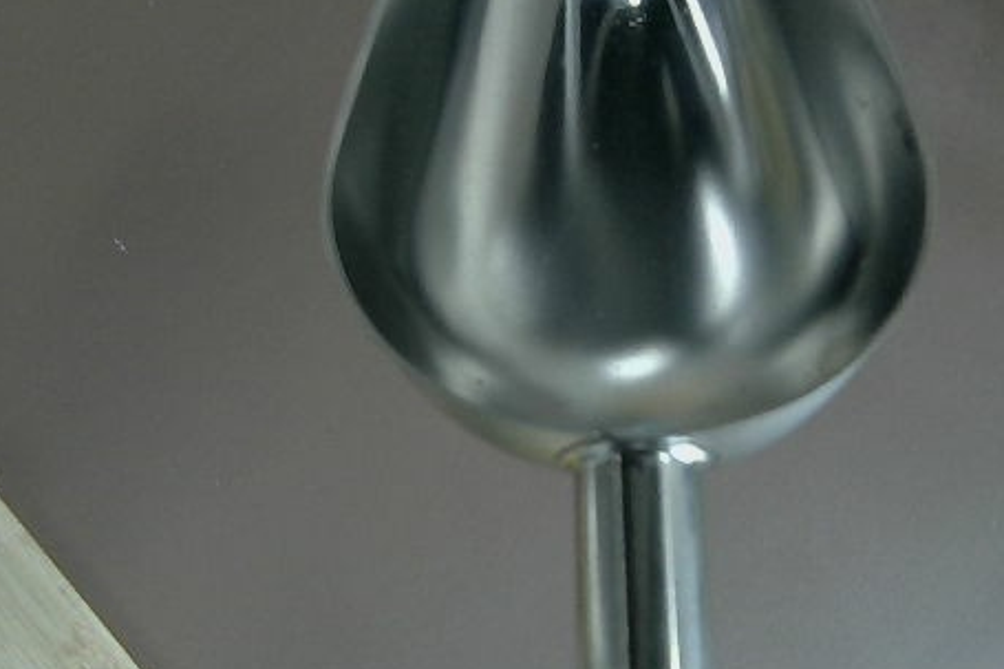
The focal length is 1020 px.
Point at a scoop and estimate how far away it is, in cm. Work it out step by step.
Pixel: (627, 175)
Endpoints: (384, 341), (889, 317)
Apparent span = sqrt((889 - 384)^2 + (341 - 317)^2) = 506 px
Real span ≈ 6.3 cm
Depth = focal length * real span / apparent span = 1020 * 6.3 / 506 = 12.7 cm
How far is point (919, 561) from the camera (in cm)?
42.4
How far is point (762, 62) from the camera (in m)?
0.132
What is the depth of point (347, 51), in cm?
39.3
